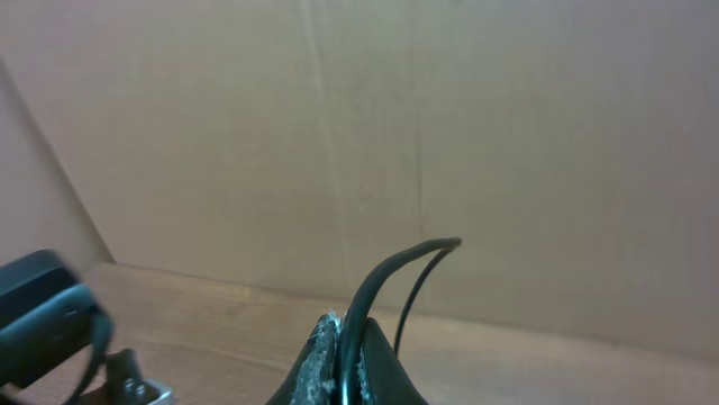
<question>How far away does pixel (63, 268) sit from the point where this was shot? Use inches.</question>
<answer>Estimated at 9.1 in.</answer>
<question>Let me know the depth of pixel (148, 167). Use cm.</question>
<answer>Roughly 72.6 cm from the viewpoint.</answer>
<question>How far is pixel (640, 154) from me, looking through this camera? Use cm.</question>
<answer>Close to 42.5 cm.</answer>
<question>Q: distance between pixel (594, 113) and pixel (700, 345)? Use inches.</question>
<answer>Approximately 15.8 in.</answer>
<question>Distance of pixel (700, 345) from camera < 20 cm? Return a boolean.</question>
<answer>false</answer>
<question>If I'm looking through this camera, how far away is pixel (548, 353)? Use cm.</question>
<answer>It's roughly 57.4 cm from the lens.</answer>
